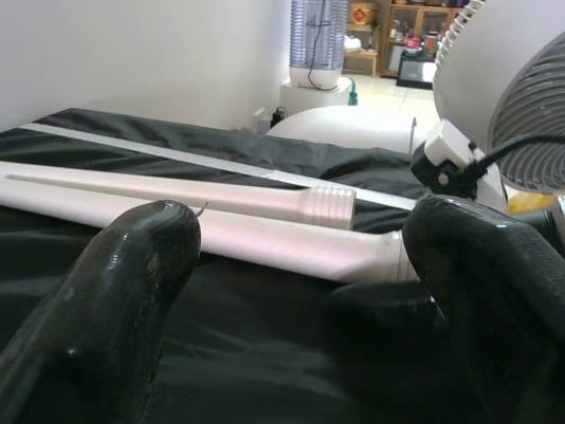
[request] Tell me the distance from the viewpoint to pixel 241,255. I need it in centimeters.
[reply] 32.3 cm
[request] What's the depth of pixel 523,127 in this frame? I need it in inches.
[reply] 21.2 in
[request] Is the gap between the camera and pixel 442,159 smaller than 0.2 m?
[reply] nope
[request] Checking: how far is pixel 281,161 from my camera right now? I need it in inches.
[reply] 20.8 in
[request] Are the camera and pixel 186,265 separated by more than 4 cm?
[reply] yep
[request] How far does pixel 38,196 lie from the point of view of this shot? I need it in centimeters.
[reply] 39.3 cm
